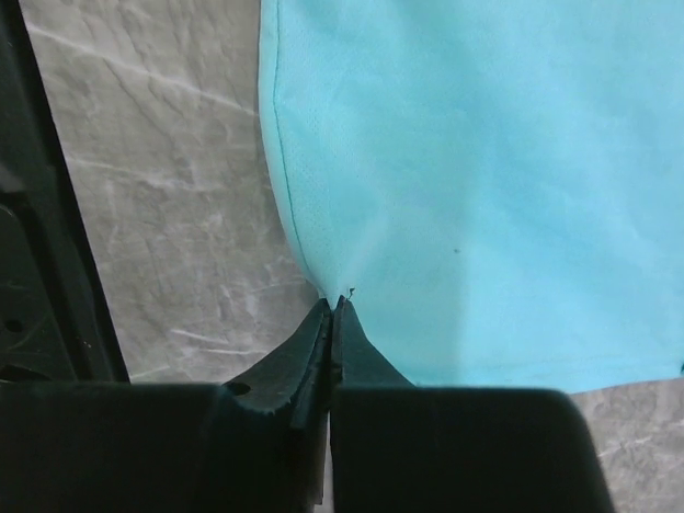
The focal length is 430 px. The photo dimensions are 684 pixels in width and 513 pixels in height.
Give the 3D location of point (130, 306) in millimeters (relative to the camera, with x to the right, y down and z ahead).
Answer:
(-88, 21, 180)

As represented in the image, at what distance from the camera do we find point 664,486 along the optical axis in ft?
0.98

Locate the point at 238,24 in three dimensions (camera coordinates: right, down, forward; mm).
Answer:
(-34, -76, 141)

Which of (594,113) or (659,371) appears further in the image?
(659,371)

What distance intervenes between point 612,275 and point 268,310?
0.17 m

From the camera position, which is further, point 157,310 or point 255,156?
point 157,310

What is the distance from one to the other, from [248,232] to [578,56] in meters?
0.14

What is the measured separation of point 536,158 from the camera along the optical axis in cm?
17.4

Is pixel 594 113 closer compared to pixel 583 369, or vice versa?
pixel 594 113

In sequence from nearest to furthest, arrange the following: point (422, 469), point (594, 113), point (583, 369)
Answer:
1. point (422, 469)
2. point (594, 113)
3. point (583, 369)

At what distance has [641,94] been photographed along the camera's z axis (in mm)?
168

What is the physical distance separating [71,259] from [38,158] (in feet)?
0.13

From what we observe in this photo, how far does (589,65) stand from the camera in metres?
0.16

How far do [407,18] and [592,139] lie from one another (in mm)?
92

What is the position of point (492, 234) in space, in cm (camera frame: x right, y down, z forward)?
(6.6, -1.0, 18.8)

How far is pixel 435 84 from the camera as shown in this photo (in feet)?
0.51

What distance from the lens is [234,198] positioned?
166 millimetres

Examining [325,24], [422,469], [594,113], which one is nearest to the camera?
[422,469]

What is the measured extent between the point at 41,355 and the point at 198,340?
2.40 inches

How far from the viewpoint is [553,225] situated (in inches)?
7.46

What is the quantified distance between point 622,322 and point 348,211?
0.16 m

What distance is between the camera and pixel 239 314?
18.9 cm

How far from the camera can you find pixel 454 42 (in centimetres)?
15.0
